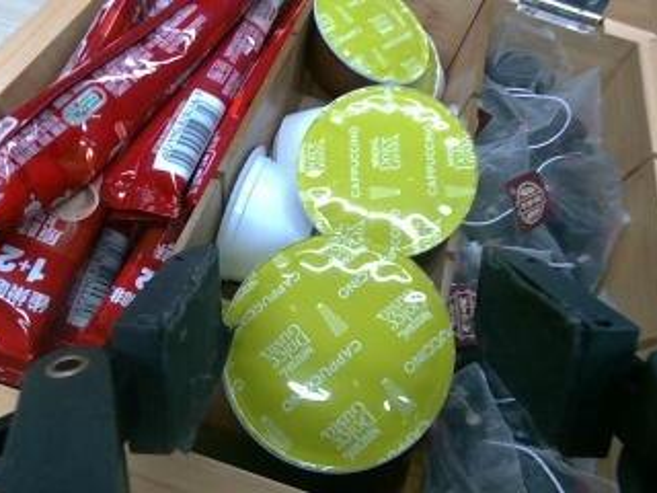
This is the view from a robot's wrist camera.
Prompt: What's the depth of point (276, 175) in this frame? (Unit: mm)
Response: About 151 mm

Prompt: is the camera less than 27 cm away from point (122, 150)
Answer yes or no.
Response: Yes

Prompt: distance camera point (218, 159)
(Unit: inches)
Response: About 5.3 in

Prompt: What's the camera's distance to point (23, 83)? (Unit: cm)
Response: About 13.0 cm

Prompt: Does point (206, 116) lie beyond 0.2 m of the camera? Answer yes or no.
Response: No

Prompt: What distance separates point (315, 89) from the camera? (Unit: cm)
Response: About 19.4 cm

